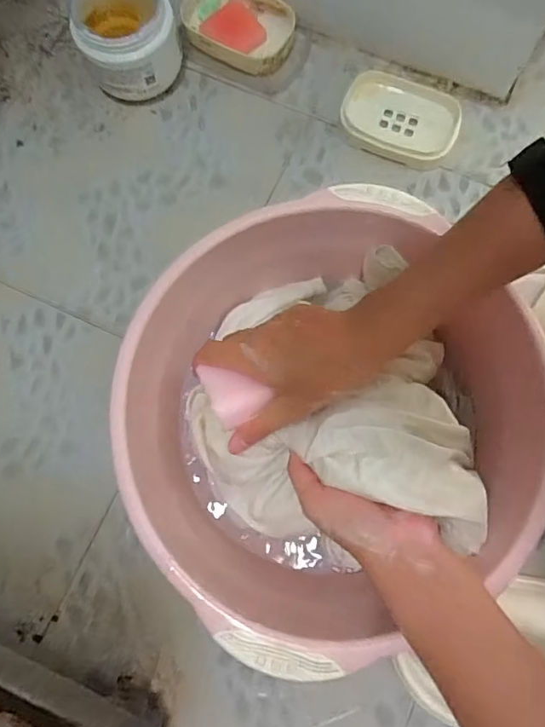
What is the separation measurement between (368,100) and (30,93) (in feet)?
1.211

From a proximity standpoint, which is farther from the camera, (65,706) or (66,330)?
(66,330)

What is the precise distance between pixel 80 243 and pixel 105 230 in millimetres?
28

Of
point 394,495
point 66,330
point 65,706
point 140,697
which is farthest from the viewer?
point 66,330

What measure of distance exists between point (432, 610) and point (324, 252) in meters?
0.274

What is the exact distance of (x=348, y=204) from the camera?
0.388 metres

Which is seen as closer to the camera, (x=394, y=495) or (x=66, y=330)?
(x=394, y=495)

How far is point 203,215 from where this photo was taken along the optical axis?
0.540 metres

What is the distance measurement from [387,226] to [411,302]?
93 mm

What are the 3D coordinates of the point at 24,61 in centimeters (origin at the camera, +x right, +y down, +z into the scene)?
(-27.4, -33.3, 56.8)

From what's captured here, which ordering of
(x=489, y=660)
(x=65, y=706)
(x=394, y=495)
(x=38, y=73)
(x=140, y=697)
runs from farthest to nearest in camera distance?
(x=38, y=73), (x=140, y=697), (x=65, y=706), (x=394, y=495), (x=489, y=660)

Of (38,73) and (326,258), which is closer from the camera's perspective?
(326,258)

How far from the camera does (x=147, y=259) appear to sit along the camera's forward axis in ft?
1.738

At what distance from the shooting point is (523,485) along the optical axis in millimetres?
375

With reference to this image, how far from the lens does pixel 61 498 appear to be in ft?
1.588

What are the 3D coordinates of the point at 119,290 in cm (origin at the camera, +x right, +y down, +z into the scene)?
(-15.2, -7.3, 52.1)

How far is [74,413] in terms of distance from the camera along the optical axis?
499 mm

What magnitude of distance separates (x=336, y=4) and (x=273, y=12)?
0.234 ft

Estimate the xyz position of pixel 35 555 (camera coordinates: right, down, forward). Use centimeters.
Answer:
(-21.2, 17.0, 47.9)

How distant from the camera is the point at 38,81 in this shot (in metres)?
0.567

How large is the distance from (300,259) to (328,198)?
0.223 ft

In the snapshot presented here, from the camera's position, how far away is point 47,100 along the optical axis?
1.856ft

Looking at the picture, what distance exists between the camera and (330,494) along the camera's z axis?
0.356m
